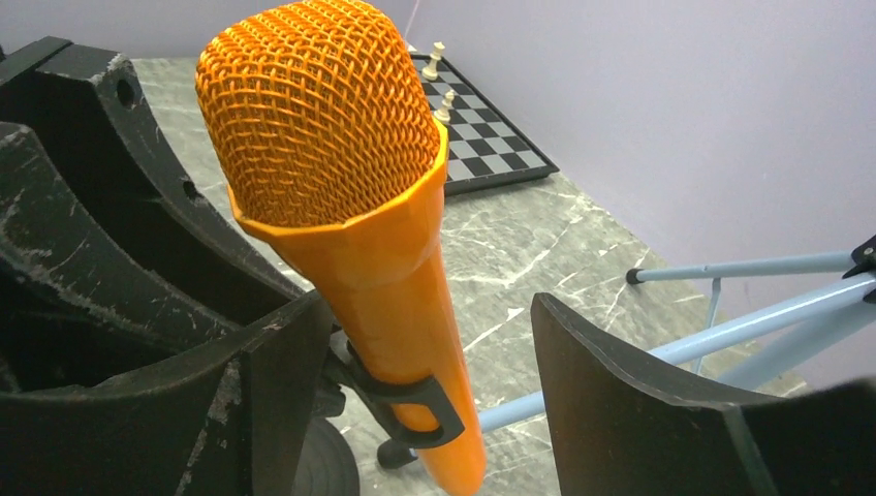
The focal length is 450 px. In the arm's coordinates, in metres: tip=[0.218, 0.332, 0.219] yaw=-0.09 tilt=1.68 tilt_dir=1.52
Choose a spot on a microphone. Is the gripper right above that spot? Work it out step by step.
Microphone: at (330, 138)
Spot straight below the gripper: below the image
Error right in the image ≈ -0.038 m
Error up in the image ≈ -0.026 m (measured in the arm's xy plane; from this camera angle, the point appears above the landing spot)
Image right, in the arm's axes = (cos(yaw), sin(yaw)) = (cos(-0.09), sin(-0.09)) = (0.996, -0.090)
Image up, in the arm's axes = (-sin(yaw), cos(yaw)) = (0.090, 0.996)
Move = error right · image right + error up · image up = -0.038 · (0.996, -0.090) + (-0.026) · (0.090, 0.996) = (-0.040, -0.022) m
Target = tip + move = (0.218, 0.332) + (-0.040, -0.022) = (0.178, 0.310) m
Length of the move = √((-0.040)² + (-0.022)²) = 0.046 m
Lined up (within 0.02 m)? 0.046 ≥ 0.02, so no
